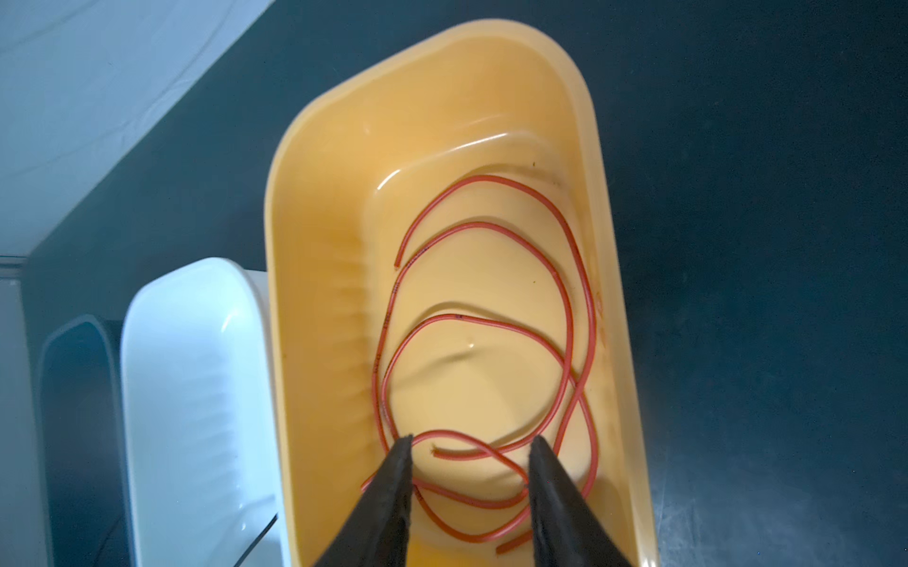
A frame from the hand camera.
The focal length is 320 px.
In the pointing direction, the distance still to close between the jaws and the yellow bin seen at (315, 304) is 9.3 cm.
I need to move sideways to line up with the yellow bin, and the move is 8.5 cm left.
